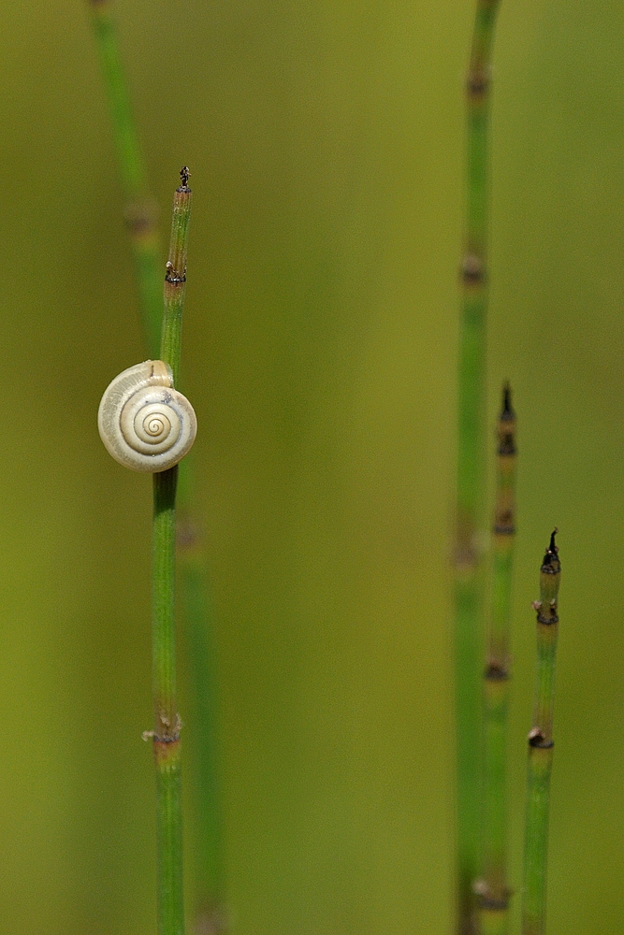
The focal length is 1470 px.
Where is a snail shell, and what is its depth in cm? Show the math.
Pixel: (146, 419)
Endpoints: (135, 365), (156, 472)
Size in the image = sqrt((156 - 135)**2 + (472 - 365)**2) = 109 px
Actual size ~ 1.4 cm
Depth = focal length * actual size / size in the image = 1470 * 1.4 / 109 = 18.9 cm
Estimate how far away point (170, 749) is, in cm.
18.5
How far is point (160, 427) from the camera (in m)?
0.179
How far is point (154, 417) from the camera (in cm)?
18.0
